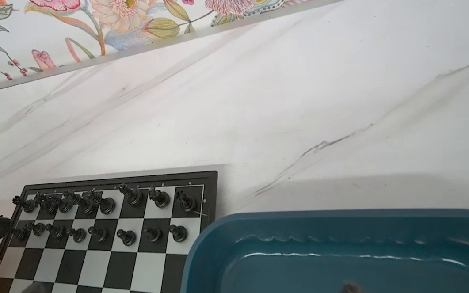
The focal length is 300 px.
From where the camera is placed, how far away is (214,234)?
0.871 feet

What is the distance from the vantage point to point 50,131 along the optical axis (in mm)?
498

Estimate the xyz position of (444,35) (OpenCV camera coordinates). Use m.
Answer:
(0.232, -0.118, 0.369)

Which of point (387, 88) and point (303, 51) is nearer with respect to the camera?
point (387, 88)

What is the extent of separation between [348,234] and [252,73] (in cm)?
23.8

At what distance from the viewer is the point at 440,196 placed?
29.4cm

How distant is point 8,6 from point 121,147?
1.250ft

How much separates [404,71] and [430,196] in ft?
0.453

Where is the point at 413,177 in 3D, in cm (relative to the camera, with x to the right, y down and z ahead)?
(16.2, 2.6, 30.6)

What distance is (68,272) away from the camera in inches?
12.99

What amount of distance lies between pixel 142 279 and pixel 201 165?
0.460ft

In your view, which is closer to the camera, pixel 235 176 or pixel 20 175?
pixel 235 176

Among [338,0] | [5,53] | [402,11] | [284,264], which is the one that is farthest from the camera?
[5,53]

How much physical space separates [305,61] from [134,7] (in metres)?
0.321

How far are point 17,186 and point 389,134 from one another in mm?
541

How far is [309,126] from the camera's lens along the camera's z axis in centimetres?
36.1

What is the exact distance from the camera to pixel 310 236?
0.911 ft

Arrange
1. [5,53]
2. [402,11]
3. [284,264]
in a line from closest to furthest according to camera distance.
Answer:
[284,264], [402,11], [5,53]

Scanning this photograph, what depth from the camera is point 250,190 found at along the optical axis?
1.124 ft

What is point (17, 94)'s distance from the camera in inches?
23.50

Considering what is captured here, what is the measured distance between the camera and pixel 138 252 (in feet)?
1.048

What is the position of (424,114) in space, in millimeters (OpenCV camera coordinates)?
(188, -32, 332)

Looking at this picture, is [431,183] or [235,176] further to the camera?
[235,176]
